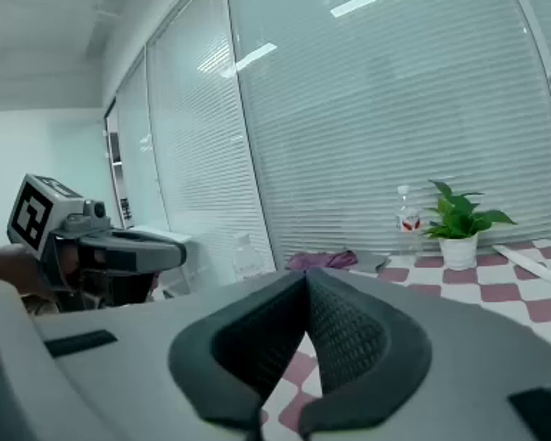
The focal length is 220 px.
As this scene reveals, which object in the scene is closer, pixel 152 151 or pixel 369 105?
pixel 369 105

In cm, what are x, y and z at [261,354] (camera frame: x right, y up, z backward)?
(-0.7, -5.5, -8.8)

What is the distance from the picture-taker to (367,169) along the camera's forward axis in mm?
660

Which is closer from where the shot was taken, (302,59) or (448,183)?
(448,183)

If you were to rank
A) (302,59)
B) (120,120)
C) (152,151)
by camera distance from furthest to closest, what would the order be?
(120,120) > (152,151) > (302,59)

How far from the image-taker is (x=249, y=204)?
105.8 cm

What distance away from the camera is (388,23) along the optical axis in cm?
42.9

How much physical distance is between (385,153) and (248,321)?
678 mm

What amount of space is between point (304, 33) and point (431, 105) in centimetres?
54.1

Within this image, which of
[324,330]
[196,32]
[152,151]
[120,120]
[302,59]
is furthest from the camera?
[120,120]

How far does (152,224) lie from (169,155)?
0.880 meters

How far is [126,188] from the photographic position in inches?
95.73

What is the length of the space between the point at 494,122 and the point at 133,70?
2734 mm

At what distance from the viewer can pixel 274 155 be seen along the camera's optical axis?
34.64 inches

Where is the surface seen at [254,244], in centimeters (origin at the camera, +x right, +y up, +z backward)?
(-10.8, -12.0, -113.1)

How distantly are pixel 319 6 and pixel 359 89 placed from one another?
377 mm

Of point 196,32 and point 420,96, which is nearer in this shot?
point 420,96

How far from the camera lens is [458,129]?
1.455 ft

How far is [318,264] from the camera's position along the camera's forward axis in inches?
28.43

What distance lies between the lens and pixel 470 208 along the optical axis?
1.313ft

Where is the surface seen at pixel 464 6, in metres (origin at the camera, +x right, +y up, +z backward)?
(0.531, 0.577, -0.270)

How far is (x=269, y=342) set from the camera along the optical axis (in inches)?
3.57

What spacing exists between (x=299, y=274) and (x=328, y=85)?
736 millimetres
